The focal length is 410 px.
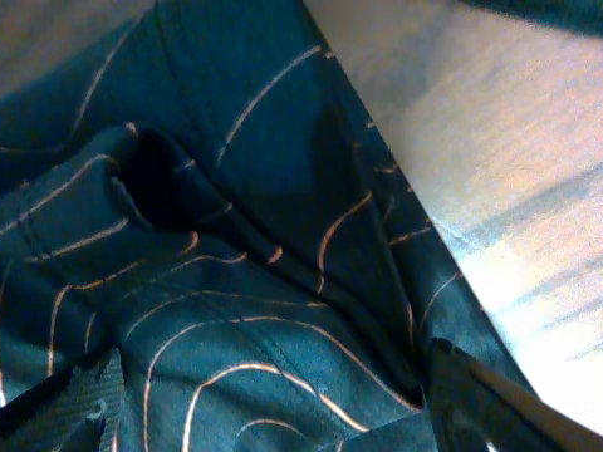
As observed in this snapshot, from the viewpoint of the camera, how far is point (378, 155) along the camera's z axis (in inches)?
3.21

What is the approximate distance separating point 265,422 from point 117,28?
0.290ft

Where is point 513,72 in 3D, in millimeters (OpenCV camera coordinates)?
(41, -30, 82)

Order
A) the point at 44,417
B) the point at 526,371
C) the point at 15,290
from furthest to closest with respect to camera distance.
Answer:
the point at 526,371, the point at 15,290, the point at 44,417

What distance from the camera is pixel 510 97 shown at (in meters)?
0.084

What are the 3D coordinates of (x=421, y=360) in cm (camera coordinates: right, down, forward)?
(2.7, 3.0, 9.3)

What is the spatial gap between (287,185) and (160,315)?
0.039 metres

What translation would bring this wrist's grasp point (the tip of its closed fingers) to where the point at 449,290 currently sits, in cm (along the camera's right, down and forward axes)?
(4.1, -2.0, 0.0)

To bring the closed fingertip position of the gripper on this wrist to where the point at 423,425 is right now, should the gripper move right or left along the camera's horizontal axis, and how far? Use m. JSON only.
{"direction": "right", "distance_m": 0.037}

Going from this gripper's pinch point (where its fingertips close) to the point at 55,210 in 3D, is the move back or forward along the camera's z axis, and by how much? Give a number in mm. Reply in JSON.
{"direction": "back", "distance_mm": 18}

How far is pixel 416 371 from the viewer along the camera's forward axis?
0.093m

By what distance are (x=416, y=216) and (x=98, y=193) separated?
64mm

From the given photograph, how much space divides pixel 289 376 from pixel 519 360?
65 millimetres

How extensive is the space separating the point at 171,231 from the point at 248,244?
0.052 feet

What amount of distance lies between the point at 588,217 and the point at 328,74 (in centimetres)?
7.0

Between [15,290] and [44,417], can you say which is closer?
[44,417]

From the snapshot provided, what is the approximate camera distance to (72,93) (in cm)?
7.0

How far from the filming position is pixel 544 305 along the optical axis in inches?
4.20

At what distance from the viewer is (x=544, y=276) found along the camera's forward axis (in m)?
0.103

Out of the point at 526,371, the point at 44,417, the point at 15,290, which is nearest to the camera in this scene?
the point at 44,417

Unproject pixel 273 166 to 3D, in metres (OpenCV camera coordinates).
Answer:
(-0.006, -0.011, 0.078)

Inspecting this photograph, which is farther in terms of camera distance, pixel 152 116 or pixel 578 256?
pixel 578 256

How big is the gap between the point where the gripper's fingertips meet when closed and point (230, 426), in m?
0.016

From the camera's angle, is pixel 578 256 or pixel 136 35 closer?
pixel 136 35

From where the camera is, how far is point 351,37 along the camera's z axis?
7.5 cm

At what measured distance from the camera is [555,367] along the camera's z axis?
116 mm

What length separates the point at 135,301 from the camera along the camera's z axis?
0.280 feet
